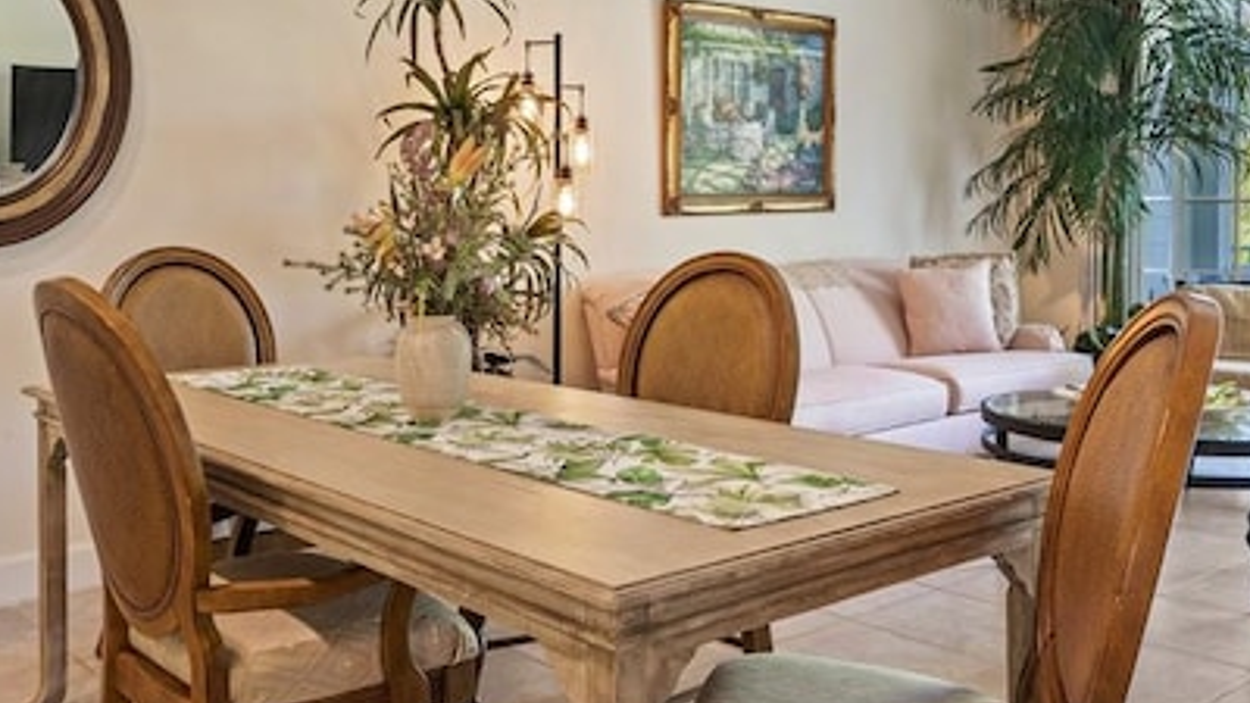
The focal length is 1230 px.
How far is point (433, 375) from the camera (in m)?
2.209
